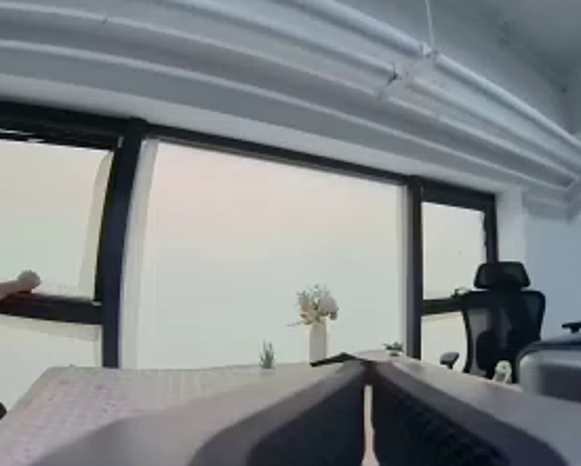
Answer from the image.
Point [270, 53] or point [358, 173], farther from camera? point [358, 173]
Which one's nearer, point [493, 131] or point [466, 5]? point [493, 131]
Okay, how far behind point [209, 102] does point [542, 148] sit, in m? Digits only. 0.50
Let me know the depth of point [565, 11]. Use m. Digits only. 1.67
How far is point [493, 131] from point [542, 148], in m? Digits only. 0.64
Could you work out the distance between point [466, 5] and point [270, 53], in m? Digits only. 2.02
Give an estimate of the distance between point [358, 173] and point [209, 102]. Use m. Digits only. 0.99
